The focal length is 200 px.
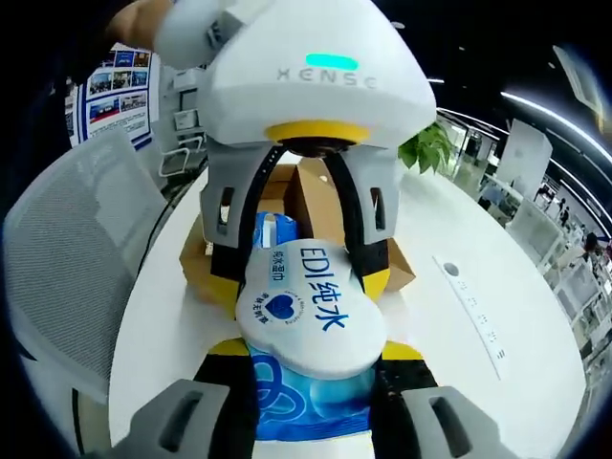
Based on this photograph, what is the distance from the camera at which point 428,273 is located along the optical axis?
13.37 inches

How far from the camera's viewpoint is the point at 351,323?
8.8cm

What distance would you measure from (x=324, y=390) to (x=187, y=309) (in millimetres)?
238

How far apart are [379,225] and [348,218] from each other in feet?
0.063

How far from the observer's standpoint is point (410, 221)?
0.481 meters

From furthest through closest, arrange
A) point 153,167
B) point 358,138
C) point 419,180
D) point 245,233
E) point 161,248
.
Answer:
point 153,167 → point 419,180 → point 161,248 → point 245,233 → point 358,138

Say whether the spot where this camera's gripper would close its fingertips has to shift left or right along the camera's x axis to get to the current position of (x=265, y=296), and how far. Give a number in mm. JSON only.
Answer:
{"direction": "left", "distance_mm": 37}

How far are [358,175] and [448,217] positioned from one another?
0.604m

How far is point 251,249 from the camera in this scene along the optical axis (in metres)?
0.122

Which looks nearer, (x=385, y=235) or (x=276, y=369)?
(x=276, y=369)

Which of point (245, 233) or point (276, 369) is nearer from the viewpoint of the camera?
point (276, 369)

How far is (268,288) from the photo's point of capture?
0.104 metres

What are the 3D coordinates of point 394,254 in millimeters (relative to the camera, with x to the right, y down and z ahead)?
(130, 16, 316)

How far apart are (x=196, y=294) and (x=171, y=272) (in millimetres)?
71

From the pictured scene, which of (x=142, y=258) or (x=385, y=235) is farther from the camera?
(x=142, y=258)

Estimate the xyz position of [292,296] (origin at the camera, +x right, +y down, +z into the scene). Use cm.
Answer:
(-1.2, 2.6, 9.9)

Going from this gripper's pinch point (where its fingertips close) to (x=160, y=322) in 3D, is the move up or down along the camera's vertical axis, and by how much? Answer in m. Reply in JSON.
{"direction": "down", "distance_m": 0.049}

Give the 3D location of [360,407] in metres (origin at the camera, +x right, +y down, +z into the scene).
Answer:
(0.020, 0.074, 0.069)

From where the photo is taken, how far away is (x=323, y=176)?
45.8cm

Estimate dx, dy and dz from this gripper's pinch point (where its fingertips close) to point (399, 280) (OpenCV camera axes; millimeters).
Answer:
(109, -4, 143)

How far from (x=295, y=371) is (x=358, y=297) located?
0.050 metres

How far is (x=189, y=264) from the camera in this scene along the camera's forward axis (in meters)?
0.187

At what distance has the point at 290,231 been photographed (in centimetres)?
28.7

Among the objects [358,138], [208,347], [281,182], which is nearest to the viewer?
[358,138]

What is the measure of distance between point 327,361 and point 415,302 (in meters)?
0.267

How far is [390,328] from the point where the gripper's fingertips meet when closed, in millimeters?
162

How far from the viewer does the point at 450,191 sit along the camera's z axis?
0.774m
